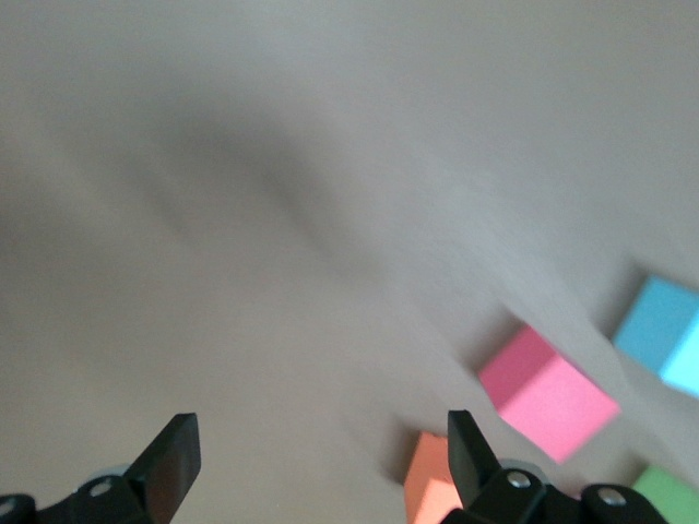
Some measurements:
Tell me the distance between the camera and the spot at pixel (179, 389). [millimetres] A rough figure will do. Number only. -> 367
Work out how far the spot at pixel (179, 389) is from the spot at pixel (506, 356). [millimetres] A rough figure will do. Number only. -> 277
Tell me which of the spot at pixel (314, 144) and the spot at pixel (500, 504) is more distant from the lens. -> spot at pixel (314, 144)
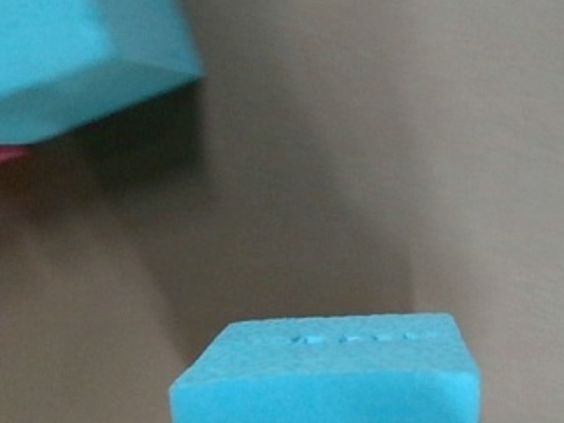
Tell me the distance between the camera and the spot at pixel (11, 48). [millimetres] A rough figure will do. Number only. -> 163
Work out how far the spot at pixel (11, 48) is from the spot at pixel (274, 392). [millimetres] A rough figure will do. Number only. -> 99
Tell me which of the spot at pixel (522, 157) and the spot at pixel (274, 392) is more distant from the lens. -> spot at pixel (522, 157)
